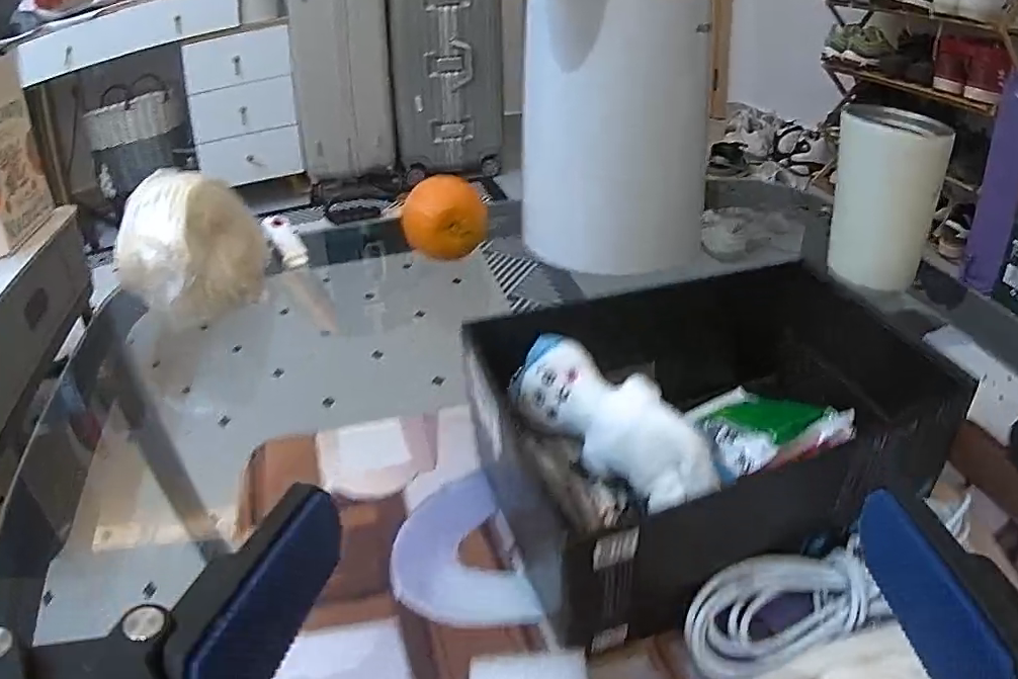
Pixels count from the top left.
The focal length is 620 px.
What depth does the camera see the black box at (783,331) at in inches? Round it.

13 inches

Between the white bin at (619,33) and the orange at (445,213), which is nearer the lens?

The white bin

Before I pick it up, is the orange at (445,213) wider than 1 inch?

Yes

